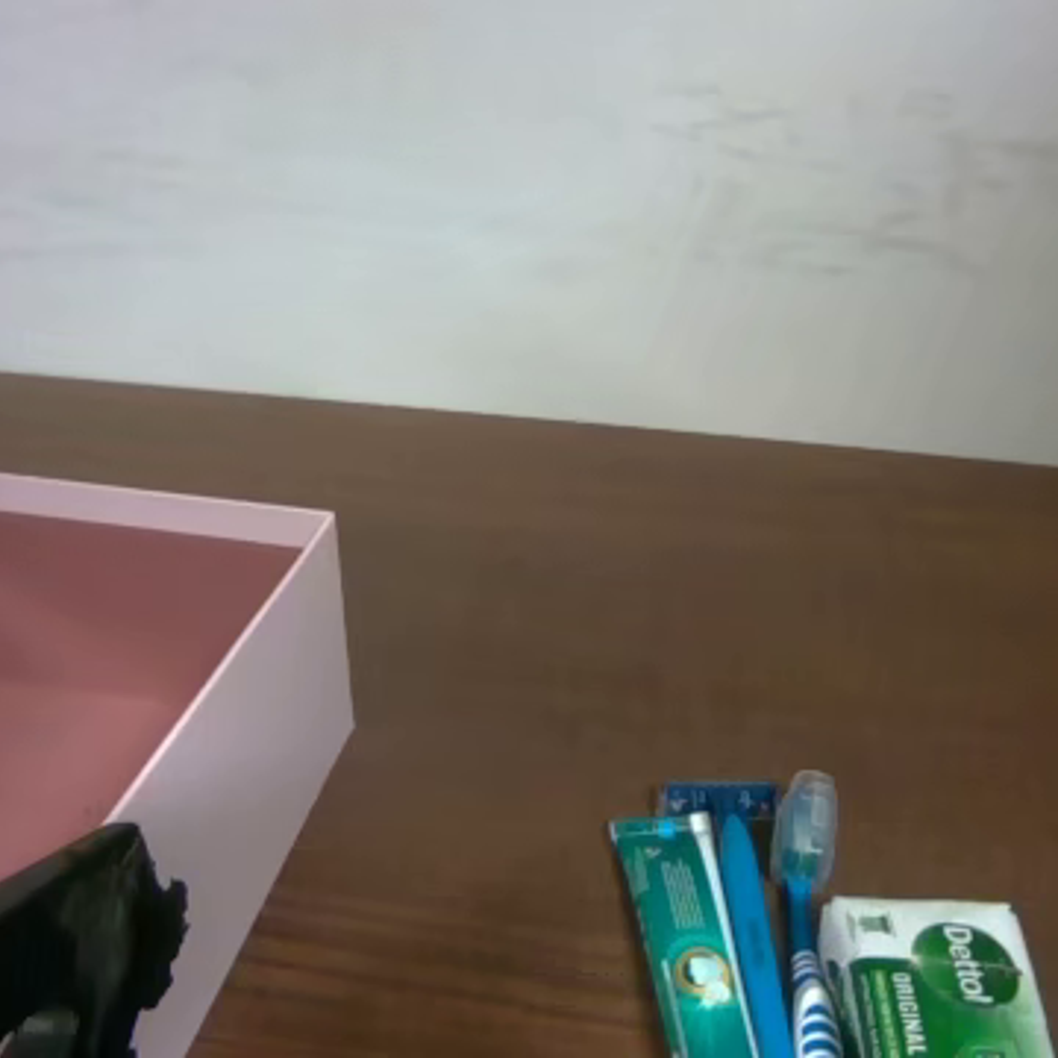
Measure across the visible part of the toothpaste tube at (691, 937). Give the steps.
Physical size ≈ 2.3 cm
Opposite edges: (645, 947), (726, 930)
Apparent size = √((726 - 645)² + (947 - 930)²) = 83 px
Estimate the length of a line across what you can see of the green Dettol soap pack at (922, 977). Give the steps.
Physical size ≈ 5.2 cm
Opposite edges: (830, 977), (1033, 977)
Apparent size = 1033 - 830 = 203 px
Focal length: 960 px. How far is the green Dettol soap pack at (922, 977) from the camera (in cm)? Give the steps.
Depth = focal length · physical size / apparent size = 960 · 5.2 / 203 = 24.6 cm
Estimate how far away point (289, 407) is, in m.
0.626
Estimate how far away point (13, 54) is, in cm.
55.2
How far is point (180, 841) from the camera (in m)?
0.227
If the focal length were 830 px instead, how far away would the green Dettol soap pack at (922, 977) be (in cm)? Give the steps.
Depth = focal length · physical size / apparent size = 830 · 5.2 / 203 = 21.3 cm
